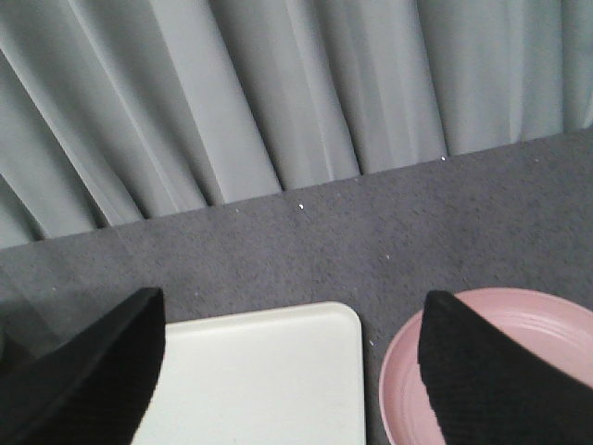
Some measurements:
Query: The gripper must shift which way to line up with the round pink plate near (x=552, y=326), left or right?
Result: right
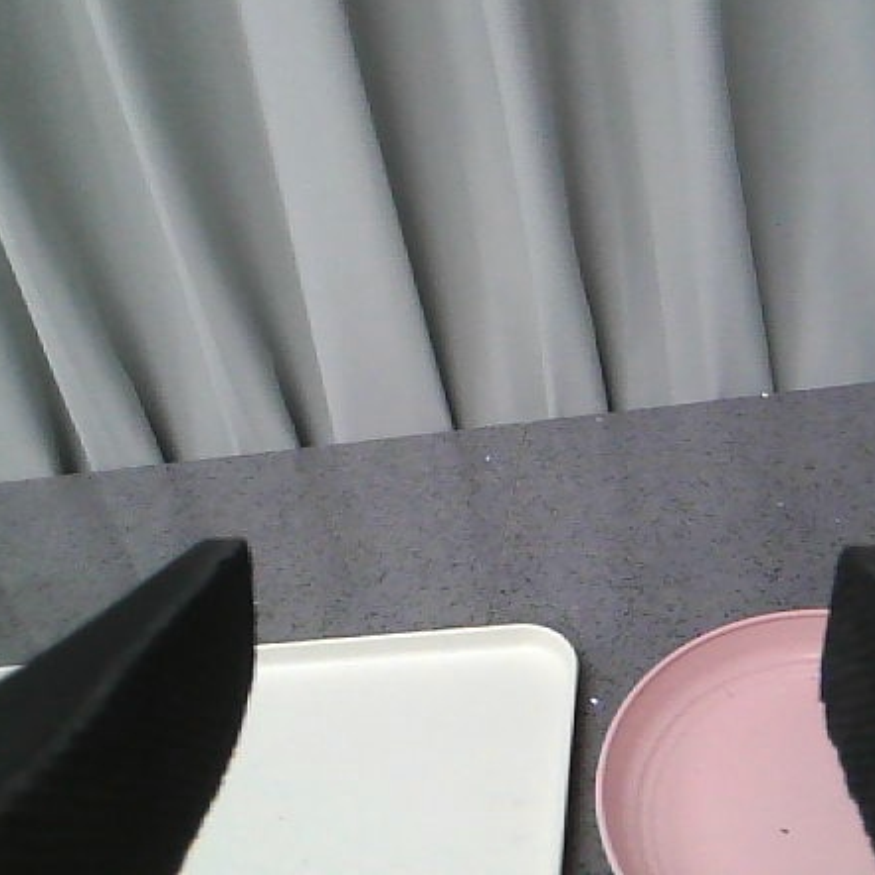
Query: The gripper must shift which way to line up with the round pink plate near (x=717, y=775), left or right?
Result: right
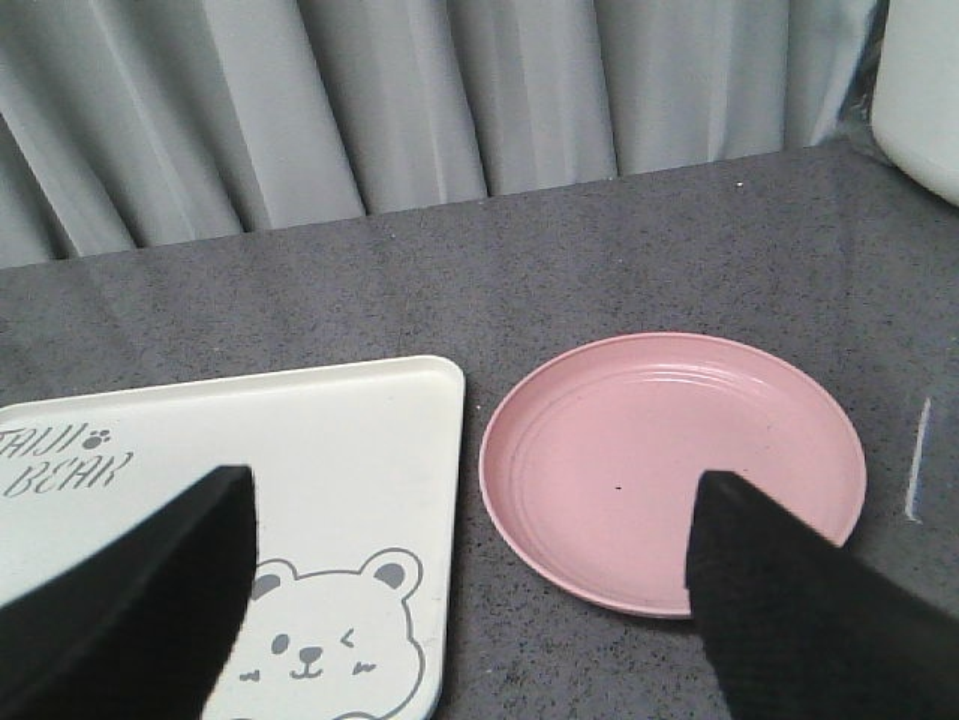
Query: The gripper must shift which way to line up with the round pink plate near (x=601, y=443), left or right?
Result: right
